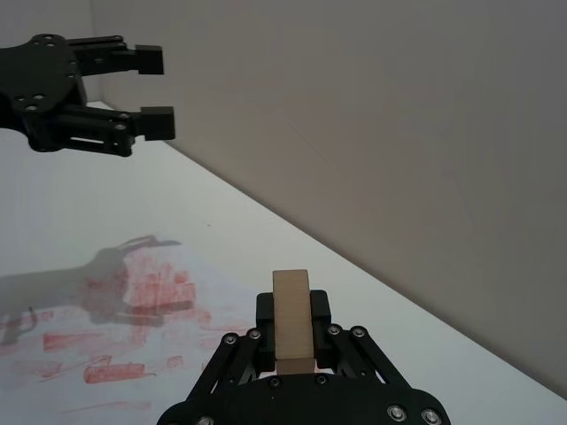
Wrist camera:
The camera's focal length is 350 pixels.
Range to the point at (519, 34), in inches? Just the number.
9.6
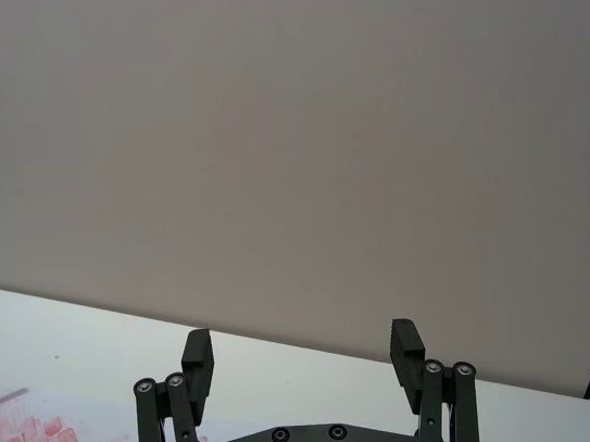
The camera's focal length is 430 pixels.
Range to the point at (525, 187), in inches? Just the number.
13.7
